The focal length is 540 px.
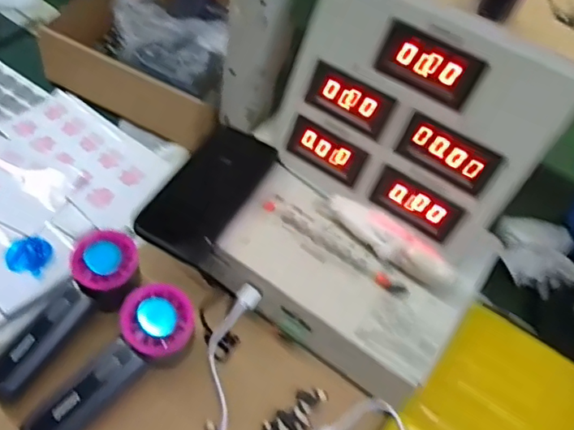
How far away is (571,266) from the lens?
594mm

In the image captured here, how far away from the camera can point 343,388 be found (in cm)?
46.4

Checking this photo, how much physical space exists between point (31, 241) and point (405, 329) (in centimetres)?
34.4

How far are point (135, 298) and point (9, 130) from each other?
29.1 cm

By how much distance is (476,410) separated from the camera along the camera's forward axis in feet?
1.49

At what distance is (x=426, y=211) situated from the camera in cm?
50.1

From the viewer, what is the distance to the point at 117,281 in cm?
43.9

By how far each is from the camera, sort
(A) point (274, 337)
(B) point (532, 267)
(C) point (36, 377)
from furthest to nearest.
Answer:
1. (B) point (532, 267)
2. (A) point (274, 337)
3. (C) point (36, 377)

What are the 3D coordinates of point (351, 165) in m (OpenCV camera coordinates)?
(0.057, -0.046, 0.514)

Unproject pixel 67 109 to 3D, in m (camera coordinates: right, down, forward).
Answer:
(-0.262, -0.125, 0.610)

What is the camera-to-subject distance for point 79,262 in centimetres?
43.9

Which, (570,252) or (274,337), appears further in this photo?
(570,252)

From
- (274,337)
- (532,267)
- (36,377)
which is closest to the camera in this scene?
(36,377)

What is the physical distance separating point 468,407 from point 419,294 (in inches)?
3.78

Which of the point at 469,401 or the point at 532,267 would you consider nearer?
the point at 469,401

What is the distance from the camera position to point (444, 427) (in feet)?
1.48

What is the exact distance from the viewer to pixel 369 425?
45.0 cm

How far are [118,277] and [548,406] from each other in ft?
1.16

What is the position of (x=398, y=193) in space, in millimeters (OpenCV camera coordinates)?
(96, -20, 499)

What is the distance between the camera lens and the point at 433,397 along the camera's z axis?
46.1cm

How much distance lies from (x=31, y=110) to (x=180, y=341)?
1.204 feet

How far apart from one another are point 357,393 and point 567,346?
8.34 inches

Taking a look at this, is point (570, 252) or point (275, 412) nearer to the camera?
point (275, 412)
